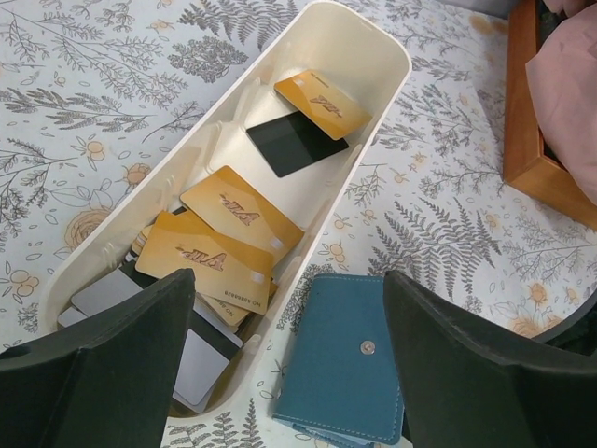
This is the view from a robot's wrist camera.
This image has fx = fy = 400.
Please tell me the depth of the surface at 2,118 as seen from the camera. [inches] 11.2 in
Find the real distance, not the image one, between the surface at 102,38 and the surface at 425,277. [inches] 13.8 in
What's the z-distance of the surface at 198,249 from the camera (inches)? 10.4 in
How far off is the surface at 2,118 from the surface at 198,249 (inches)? 6.9 in
